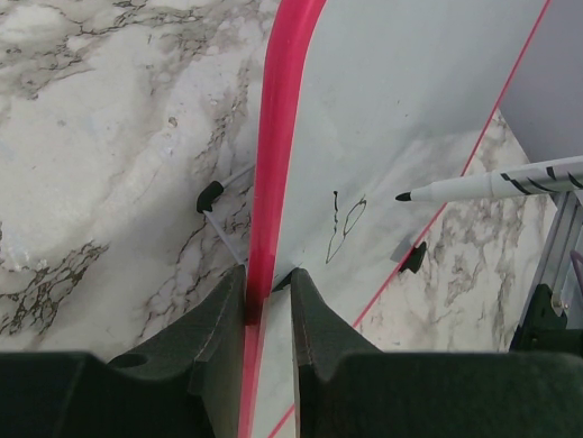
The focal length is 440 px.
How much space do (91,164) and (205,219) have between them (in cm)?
8.3

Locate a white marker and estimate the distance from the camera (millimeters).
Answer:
[538,181], 140 millimeters

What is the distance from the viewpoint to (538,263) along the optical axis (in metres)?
0.604

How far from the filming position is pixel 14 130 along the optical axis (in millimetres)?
253

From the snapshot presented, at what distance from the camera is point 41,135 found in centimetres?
26.2

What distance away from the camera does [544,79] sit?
2.039 feet

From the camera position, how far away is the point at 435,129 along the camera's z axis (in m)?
0.212

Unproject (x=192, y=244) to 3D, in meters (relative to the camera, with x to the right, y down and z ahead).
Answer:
(-0.068, 0.018, 0.305)

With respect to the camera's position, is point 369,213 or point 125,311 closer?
point 369,213

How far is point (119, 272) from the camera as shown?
0.271 metres

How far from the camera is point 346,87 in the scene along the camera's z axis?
0.351 ft

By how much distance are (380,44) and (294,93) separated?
38 mm

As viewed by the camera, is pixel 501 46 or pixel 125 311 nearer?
pixel 501 46

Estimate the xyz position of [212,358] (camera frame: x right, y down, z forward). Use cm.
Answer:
(-1.4, 2.4, 7.7)

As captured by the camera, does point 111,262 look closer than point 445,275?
Yes

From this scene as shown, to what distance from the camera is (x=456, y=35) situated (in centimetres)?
16.2

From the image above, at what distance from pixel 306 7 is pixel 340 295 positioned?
0.576 feet

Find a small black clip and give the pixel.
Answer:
[412, 257]

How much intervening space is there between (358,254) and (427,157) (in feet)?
0.210
